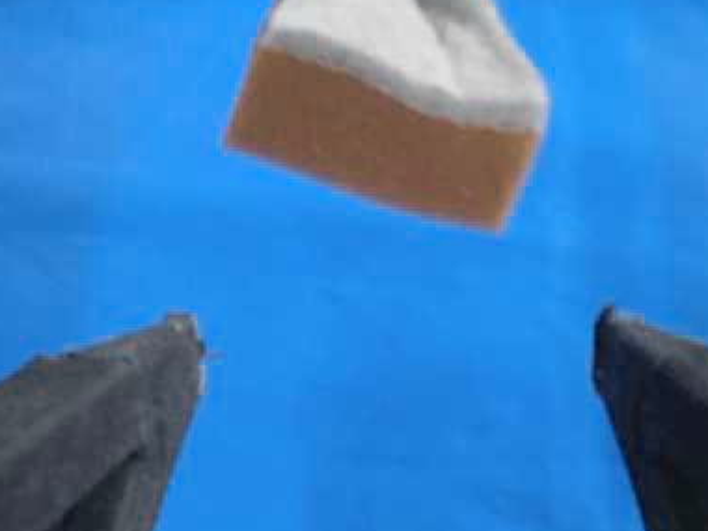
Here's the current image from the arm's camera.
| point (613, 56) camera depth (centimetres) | 45.2 |
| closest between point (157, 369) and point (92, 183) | point (157, 369) |
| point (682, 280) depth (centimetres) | 39.8 |
